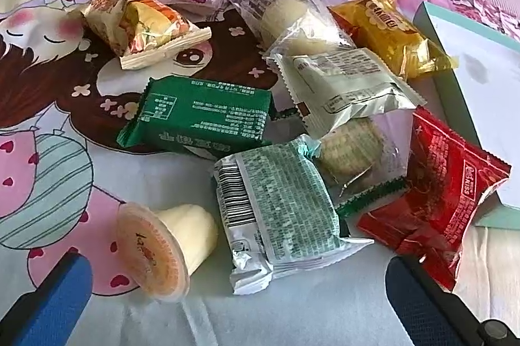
Question: To slide the green-wrapped snack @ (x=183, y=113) away from the speckled green packet @ (x=281, y=220), which way should I push it, right or left, from the camera's view?
Answer: Left

Question: Would moving the green-wrapped snack rightward in the camera view bring it horizontally closer to the speckled green packet @ (x=281, y=220)?
Answer: Yes

